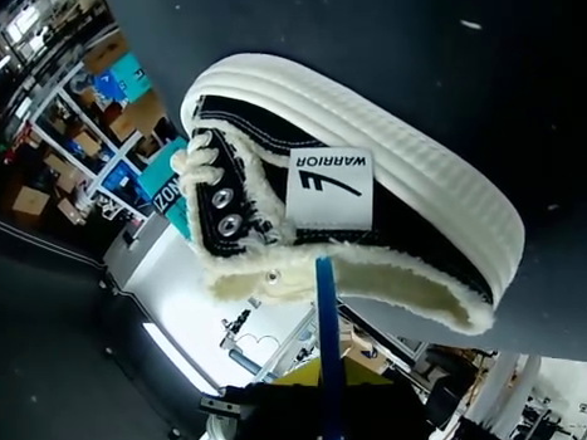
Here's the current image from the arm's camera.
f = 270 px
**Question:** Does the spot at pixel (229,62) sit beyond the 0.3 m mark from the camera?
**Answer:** nope

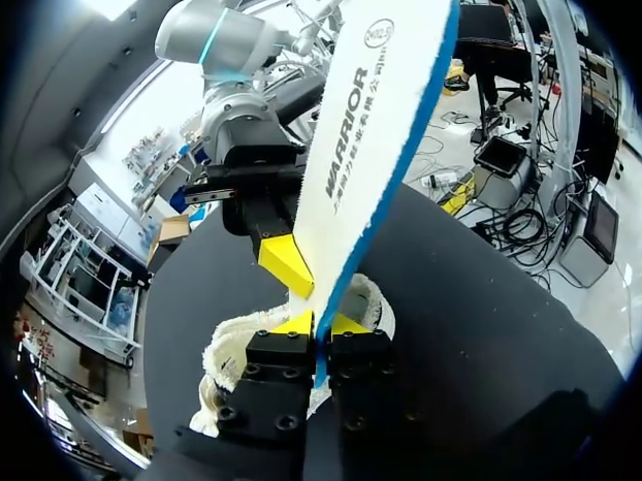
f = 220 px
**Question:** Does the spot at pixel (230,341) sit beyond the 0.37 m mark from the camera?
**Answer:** nope

